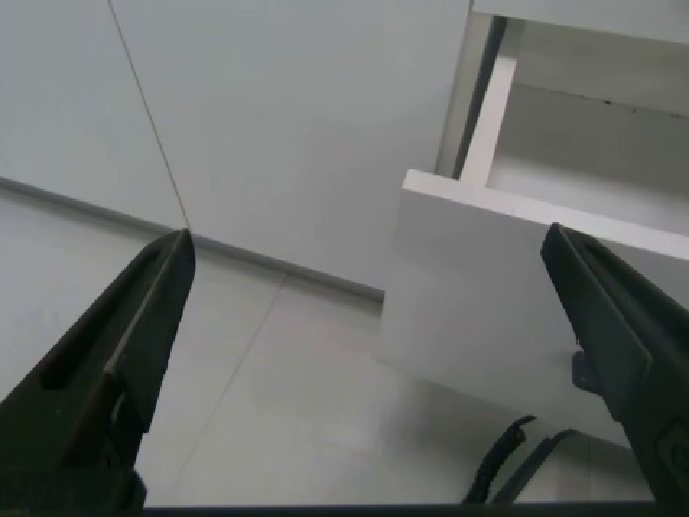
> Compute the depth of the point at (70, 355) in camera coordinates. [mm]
Approximately 85 mm.
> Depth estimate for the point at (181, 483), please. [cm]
Approximately 66.3 cm.
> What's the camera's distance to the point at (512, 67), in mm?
Approximately 423 mm.
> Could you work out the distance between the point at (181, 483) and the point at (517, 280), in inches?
Approximately 22.8 in.
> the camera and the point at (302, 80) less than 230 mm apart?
Nope.
